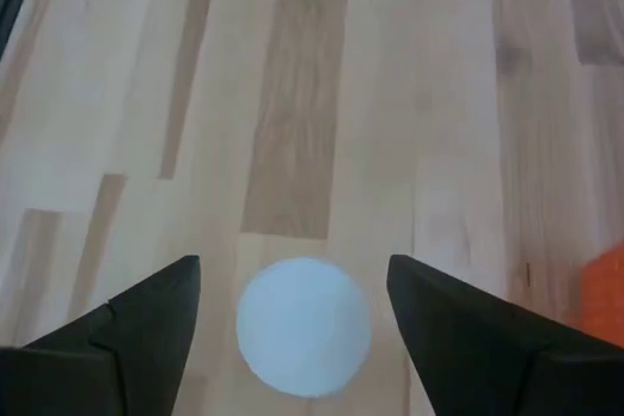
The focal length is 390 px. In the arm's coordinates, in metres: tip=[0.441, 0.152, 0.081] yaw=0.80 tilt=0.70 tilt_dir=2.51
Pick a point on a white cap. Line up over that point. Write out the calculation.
White cap: pixel (301, 326)
Going straight down, the gripper lands at: (298, 281)
Gap right in the image ≈ 0.001 m
Gap up in the image ≈ -0.014 m
Image right, in the arm's axes = (cos(yaw), sin(yaw)) = (cos(0.80), sin(0.80)) = (0.697, 0.717)
Image up, in the arm's axes = (-sin(yaw), cos(yaw)) = (-0.717, 0.697)
Move = gap right · image right + gap up · image up = 0.001 · (0.697, 0.717) + (-0.014) · (-0.717, 0.697) = (0.011, -0.009) m
Goal = tip + move = (0.441, 0.152) + (0.011, -0.009) = (0.452, 0.143) m
Distance to move = √(0.011² + (-0.009)²) = 0.014 m
Lined up to begin with (within 0.02 m)? 0.014 < 0.02, so yes
